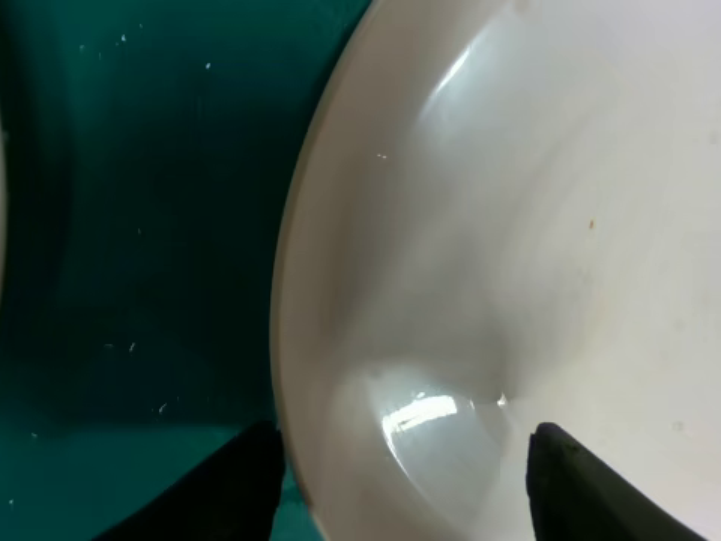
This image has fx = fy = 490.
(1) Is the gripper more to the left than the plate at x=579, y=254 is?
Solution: yep
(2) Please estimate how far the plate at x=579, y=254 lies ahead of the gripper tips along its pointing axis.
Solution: around 2.4 cm
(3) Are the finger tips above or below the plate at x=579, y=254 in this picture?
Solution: below
